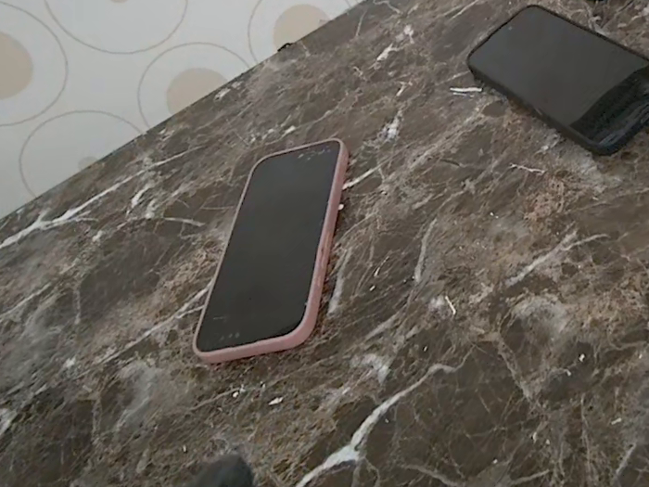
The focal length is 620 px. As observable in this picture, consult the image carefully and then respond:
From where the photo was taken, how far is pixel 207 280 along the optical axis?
1.508 feet

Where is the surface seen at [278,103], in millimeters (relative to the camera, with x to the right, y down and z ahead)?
(-34, -109, 542)

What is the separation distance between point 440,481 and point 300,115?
303mm

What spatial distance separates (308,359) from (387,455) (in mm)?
77

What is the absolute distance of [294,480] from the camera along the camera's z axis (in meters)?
0.34

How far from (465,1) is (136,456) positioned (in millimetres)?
372

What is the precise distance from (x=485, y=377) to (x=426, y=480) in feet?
0.16

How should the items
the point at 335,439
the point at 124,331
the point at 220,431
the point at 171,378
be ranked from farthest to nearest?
the point at 124,331
the point at 171,378
the point at 220,431
the point at 335,439

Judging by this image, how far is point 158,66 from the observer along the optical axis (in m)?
0.62

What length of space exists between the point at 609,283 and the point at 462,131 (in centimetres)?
15.8

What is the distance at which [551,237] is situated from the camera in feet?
1.09

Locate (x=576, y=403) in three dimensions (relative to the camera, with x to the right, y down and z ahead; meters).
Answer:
(0.114, 0.070, 0.279)

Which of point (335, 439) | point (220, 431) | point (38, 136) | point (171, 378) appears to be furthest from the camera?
point (38, 136)

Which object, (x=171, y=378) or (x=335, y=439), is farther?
(x=171, y=378)

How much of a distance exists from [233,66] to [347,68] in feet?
0.50

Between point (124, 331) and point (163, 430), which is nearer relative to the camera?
point (163, 430)

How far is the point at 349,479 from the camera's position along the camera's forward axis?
324 mm

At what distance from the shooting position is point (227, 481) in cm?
10.0

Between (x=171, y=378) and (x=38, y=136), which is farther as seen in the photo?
(x=38, y=136)

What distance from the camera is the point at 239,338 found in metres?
0.40

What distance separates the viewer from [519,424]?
29.0cm

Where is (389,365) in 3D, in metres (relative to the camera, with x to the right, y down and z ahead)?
(0.037, 0.059, 0.346)

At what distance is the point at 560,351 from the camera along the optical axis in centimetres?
29.6
